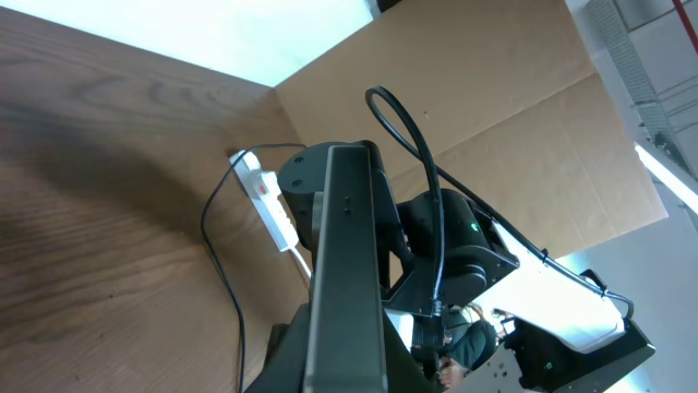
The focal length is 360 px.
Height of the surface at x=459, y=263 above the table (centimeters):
32.1
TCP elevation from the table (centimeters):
30.0
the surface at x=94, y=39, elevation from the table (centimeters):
0.0
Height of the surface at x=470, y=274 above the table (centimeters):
32.5
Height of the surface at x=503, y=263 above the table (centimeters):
34.8
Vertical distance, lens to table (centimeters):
34.1
